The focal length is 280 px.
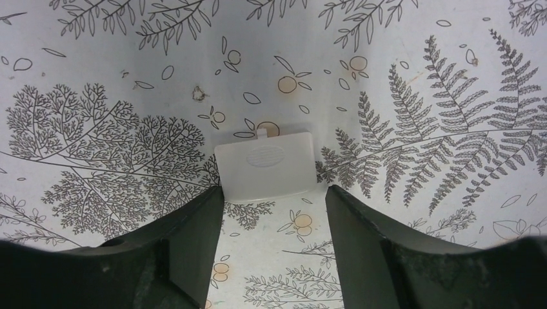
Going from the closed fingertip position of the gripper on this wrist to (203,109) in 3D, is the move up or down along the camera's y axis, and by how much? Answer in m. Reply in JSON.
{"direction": "up", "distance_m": 0.041}

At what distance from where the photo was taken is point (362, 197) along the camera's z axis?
16.0 cm

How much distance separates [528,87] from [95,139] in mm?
216

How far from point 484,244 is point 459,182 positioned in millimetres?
59

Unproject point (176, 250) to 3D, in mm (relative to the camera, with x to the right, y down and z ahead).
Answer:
(-29, 27, 80)

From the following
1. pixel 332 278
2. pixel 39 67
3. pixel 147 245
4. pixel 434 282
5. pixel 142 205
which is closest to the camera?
pixel 434 282

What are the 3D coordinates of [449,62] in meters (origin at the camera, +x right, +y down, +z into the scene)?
(0.082, -0.045, 0.130)

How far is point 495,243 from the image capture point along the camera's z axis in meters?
0.18

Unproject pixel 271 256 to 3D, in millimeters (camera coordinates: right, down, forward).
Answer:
(-3, 62, 174)

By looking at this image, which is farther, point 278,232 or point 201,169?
point 278,232

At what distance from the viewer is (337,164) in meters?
0.15

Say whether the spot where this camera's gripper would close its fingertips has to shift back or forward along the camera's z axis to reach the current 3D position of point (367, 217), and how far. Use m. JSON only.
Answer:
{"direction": "back", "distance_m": 0.052}

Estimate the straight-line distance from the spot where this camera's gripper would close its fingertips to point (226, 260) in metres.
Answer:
0.06

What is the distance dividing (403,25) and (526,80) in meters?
0.07

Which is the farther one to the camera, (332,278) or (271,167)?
(332,278)

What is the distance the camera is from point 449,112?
0.463 ft

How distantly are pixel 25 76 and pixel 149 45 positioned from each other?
0.06m

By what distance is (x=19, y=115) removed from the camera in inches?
4.96

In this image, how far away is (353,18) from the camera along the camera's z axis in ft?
0.39

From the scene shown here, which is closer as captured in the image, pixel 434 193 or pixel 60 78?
pixel 60 78

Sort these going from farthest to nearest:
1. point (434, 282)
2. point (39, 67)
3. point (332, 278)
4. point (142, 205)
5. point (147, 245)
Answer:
point (332, 278) → point (142, 205) → point (39, 67) → point (147, 245) → point (434, 282)

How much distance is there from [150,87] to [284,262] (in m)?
0.13

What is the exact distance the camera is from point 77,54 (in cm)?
11.7

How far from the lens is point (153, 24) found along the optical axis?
114mm

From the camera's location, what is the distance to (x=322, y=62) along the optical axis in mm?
126

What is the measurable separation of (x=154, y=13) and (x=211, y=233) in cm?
9.5

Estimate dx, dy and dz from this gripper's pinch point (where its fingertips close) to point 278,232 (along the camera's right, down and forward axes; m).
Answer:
(0.002, 0.026, 0.017)
